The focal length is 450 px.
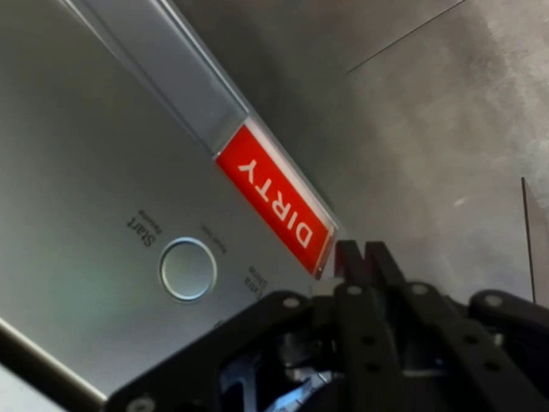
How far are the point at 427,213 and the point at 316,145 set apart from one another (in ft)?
0.904

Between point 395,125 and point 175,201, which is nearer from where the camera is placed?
point 175,201

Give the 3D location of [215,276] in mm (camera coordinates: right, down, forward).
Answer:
(-21, 26, 166)

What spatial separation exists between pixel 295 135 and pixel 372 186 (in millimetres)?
192

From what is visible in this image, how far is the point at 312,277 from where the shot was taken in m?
0.203

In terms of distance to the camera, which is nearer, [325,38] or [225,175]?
[225,175]

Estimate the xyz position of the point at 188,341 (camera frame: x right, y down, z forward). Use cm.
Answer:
(-2.9, 4.6, 15.3)

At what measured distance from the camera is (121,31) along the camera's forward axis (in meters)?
0.171

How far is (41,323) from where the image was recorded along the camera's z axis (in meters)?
0.126

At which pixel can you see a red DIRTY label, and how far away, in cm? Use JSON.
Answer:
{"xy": [276, 199], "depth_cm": 21.2}

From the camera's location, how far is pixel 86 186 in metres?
0.142

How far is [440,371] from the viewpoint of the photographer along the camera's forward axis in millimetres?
98

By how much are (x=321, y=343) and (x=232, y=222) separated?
7.1 centimetres

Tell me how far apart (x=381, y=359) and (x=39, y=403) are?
93mm

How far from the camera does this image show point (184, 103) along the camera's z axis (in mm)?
185

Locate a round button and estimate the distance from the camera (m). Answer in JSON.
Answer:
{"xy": [187, 271], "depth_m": 0.158}

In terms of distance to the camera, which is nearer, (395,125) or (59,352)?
(59,352)

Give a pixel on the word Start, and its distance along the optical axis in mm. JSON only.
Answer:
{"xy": [140, 232], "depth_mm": 150}

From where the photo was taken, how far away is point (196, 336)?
155 millimetres

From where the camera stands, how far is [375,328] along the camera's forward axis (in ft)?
0.334
